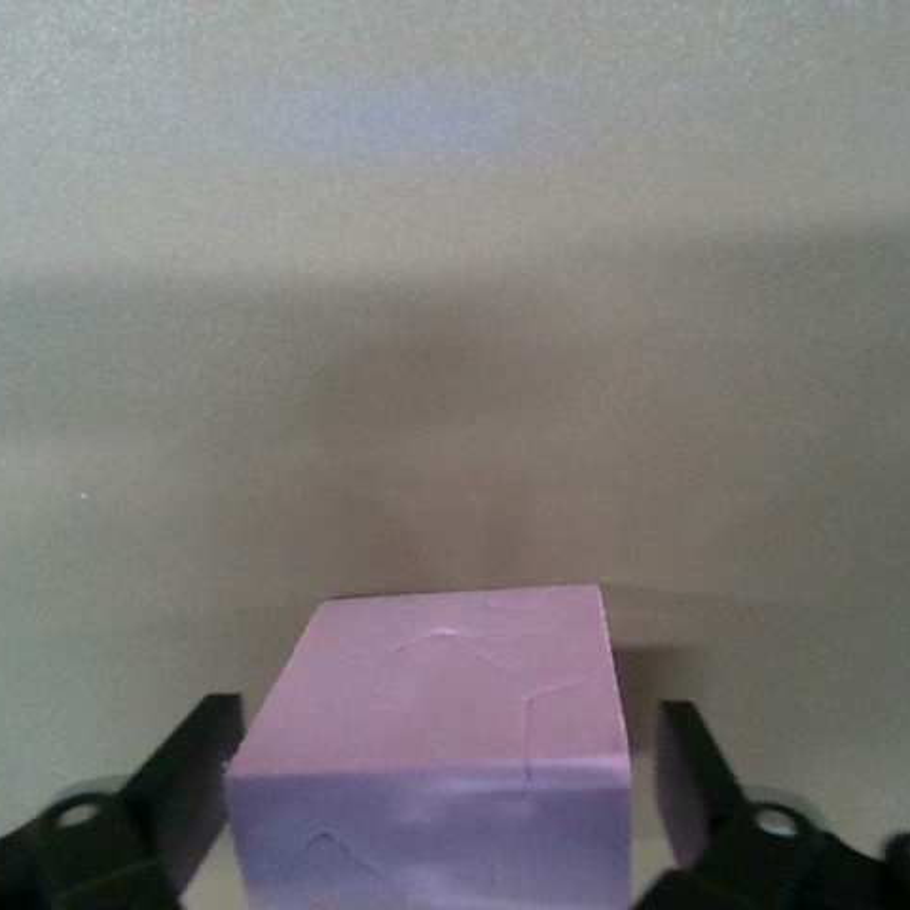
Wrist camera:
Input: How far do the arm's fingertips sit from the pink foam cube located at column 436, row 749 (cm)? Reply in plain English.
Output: The pink foam cube located at column 436, row 749 is 5.5 cm away.
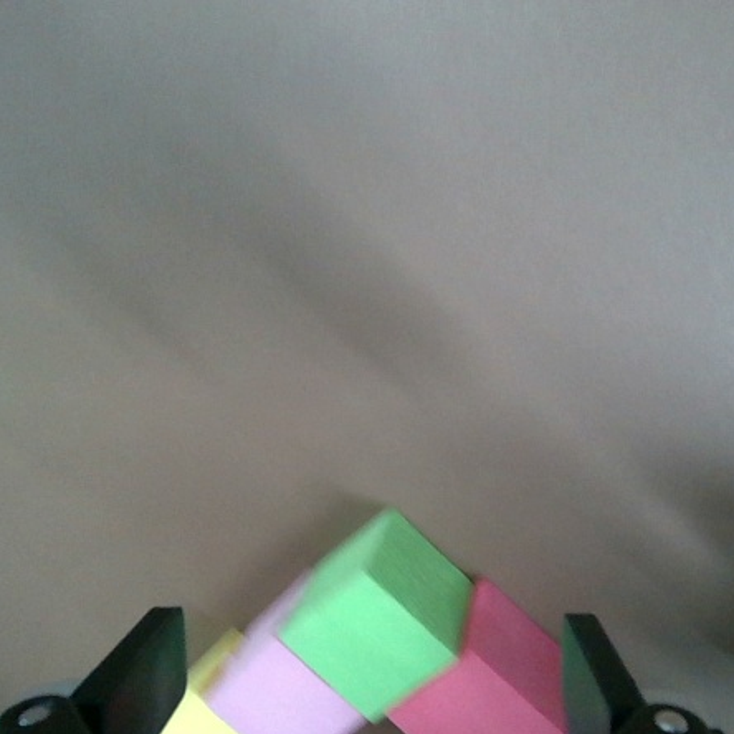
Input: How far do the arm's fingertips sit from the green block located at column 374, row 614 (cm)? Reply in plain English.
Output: The green block located at column 374, row 614 is 12.1 cm away.
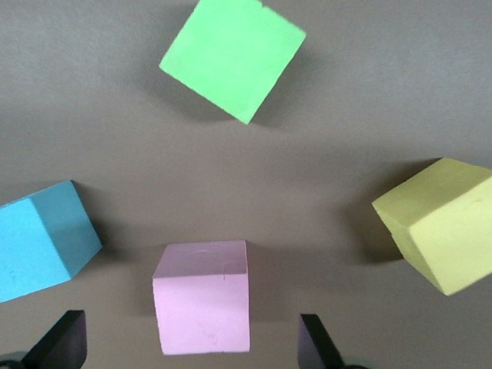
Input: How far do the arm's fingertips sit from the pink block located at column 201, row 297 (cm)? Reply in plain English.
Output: The pink block located at column 201, row 297 is 7.5 cm away.
